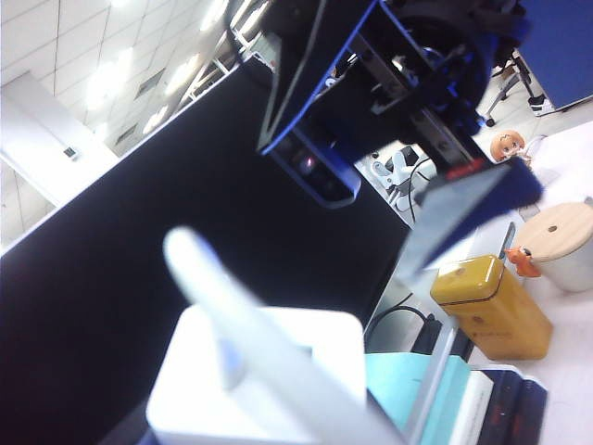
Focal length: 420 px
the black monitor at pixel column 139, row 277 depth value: 1.2 ft
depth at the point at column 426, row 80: 0.6 ft
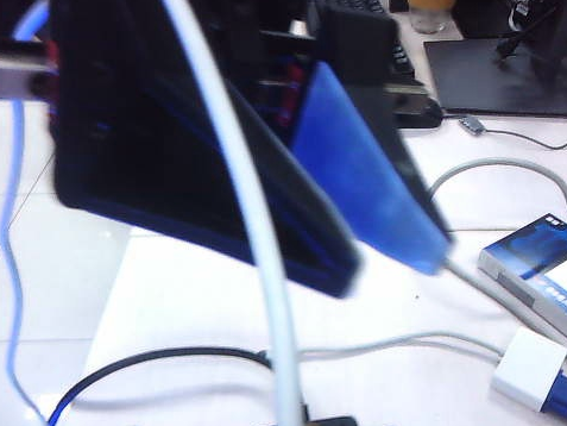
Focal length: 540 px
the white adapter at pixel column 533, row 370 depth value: 1.3 ft
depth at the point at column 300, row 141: 0.6 ft
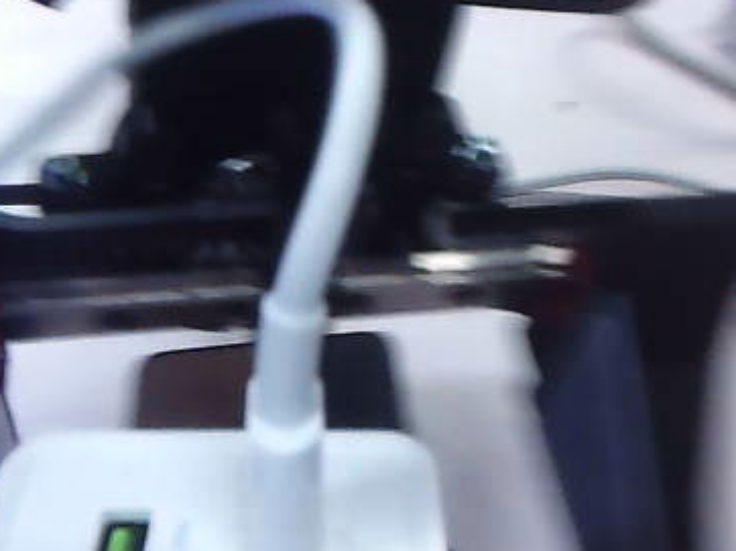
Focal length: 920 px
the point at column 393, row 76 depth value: 0.5 ft
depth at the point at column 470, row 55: 1.3 ft
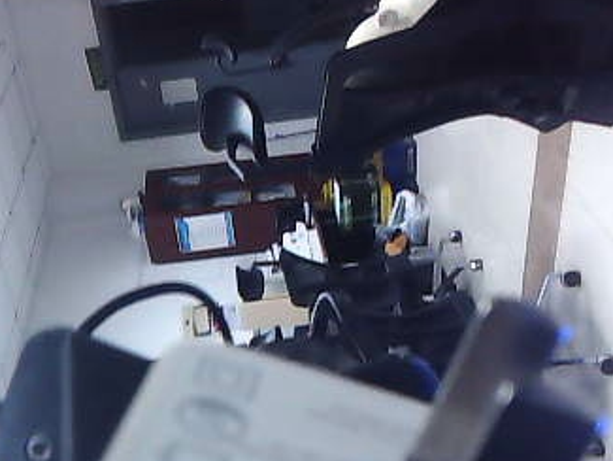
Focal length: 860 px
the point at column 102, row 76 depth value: 21.2 ft
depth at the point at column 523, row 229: 12.3 ft
